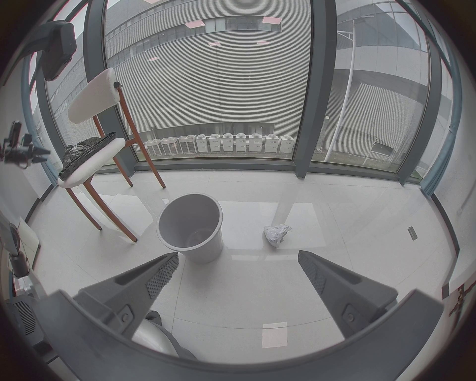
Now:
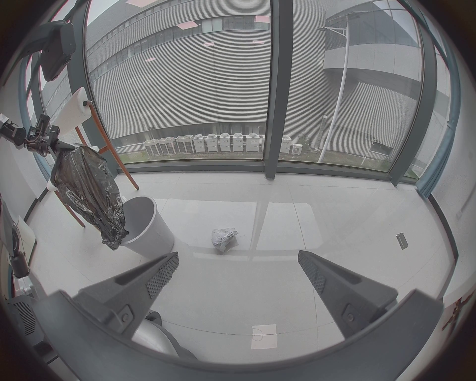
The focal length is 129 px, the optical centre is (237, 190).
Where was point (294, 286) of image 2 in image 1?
hidden
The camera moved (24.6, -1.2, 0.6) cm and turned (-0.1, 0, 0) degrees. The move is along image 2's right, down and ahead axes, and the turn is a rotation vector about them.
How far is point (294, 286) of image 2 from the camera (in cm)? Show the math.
In image 1: hidden, so can't triangulate
Depth ≈ 42.1 cm
